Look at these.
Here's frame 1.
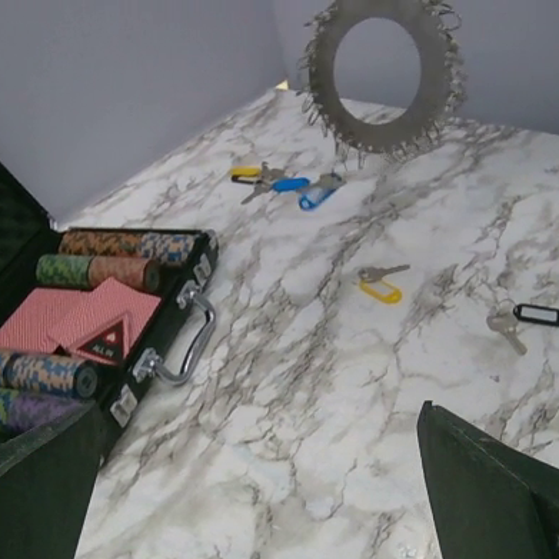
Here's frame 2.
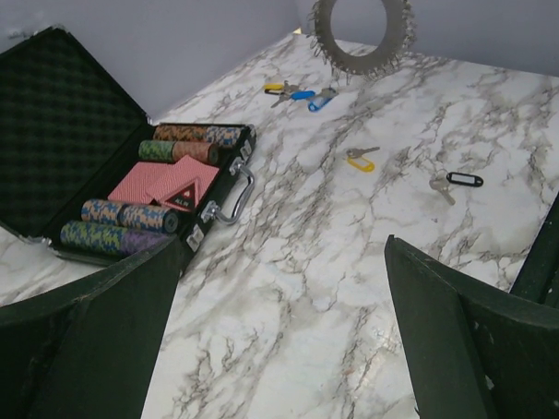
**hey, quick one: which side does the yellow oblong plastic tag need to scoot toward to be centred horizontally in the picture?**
left

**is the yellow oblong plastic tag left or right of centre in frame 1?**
right

